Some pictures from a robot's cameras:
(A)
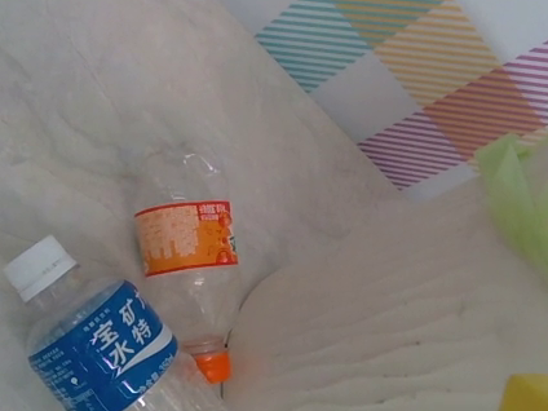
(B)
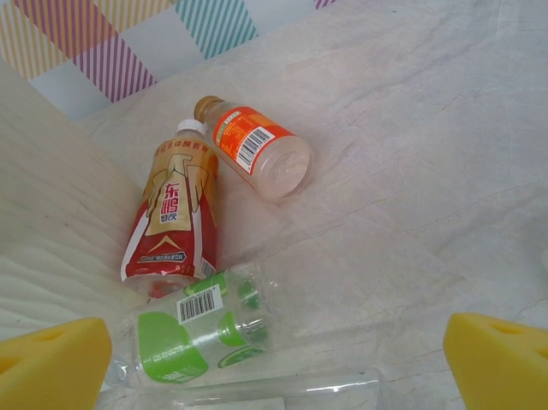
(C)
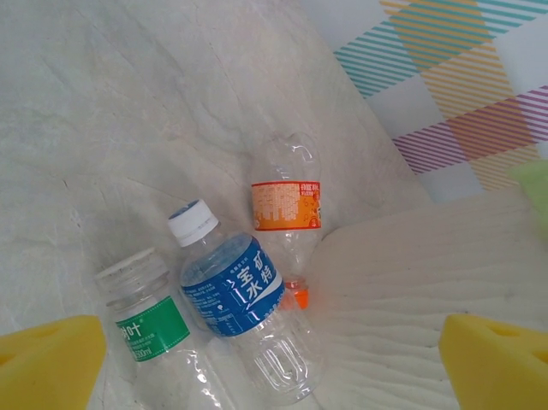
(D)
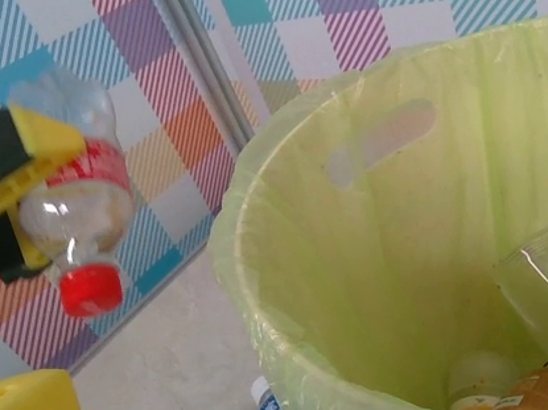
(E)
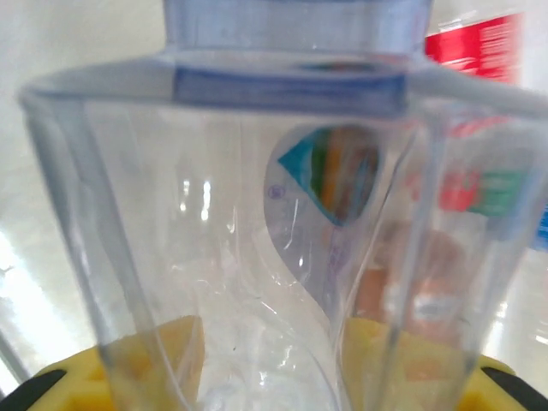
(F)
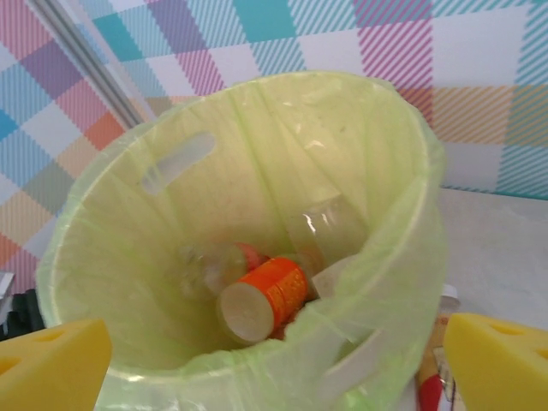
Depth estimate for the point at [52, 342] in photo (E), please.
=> around 15.0 centimetres
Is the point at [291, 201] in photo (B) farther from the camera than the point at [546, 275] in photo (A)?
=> yes
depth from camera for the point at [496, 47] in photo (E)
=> around 15.0 centimetres
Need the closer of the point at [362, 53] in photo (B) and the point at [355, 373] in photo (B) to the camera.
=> the point at [355, 373] in photo (B)
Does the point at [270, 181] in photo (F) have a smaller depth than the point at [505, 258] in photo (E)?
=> no
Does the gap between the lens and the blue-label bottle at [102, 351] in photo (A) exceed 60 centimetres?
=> no
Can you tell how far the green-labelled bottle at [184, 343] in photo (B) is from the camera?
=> around 21.7 centimetres
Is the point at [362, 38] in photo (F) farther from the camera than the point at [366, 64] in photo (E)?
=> yes
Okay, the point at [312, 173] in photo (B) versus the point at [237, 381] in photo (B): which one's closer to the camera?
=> the point at [237, 381] in photo (B)
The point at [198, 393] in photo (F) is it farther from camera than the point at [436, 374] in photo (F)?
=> no
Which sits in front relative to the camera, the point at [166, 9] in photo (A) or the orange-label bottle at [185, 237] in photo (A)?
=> the orange-label bottle at [185, 237] in photo (A)
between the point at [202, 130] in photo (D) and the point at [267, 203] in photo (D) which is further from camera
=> the point at [202, 130] in photo (D)
